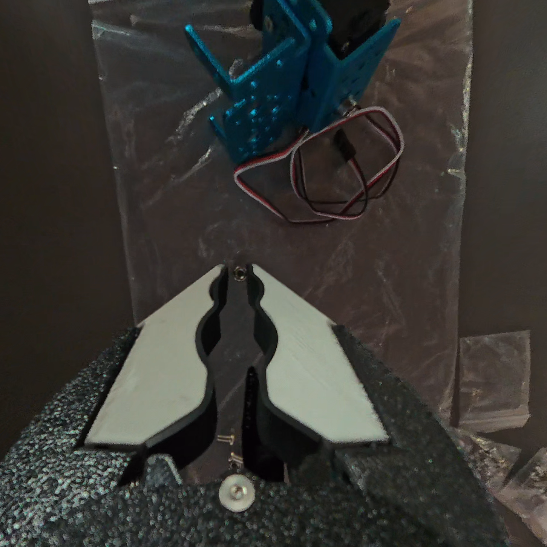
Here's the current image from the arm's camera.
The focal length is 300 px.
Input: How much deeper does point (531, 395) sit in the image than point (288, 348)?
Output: approximately 10.4cm
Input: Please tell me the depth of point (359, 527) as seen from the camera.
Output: approximately 4.6cm
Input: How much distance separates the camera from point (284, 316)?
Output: approximately 9.9cm
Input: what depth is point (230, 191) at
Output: approximately 15.6cm
